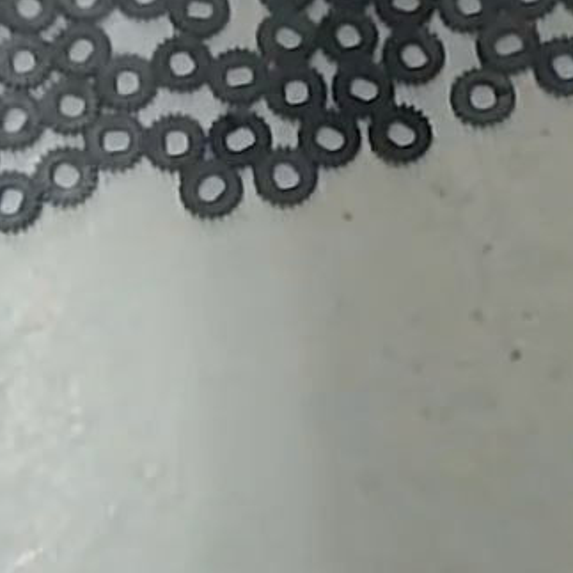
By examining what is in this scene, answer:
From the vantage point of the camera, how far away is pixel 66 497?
19.9 cm

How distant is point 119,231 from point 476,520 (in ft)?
0.24

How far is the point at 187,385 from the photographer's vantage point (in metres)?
0.20

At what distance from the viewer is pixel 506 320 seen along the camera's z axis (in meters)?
0.21

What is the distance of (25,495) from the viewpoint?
0.20 m

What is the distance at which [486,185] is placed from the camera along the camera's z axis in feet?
0.70

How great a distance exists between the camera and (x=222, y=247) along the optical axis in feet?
0.69

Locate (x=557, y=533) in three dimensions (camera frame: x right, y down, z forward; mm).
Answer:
(42, 38, 202)

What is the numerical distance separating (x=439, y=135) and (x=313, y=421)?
2.09 inches

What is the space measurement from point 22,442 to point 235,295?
0.137 ft

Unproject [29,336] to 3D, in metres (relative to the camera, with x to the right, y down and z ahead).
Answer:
(-0.042, 0.008, 0.205)

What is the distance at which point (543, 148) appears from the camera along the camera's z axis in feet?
0.70

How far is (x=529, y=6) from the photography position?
0.22 m

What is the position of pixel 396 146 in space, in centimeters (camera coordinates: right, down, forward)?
(1.9, -2.4, 21.5)

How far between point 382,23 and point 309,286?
4.9 cm

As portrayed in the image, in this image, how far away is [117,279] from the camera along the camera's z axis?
0.21 meters

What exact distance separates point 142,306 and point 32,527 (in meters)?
0.04
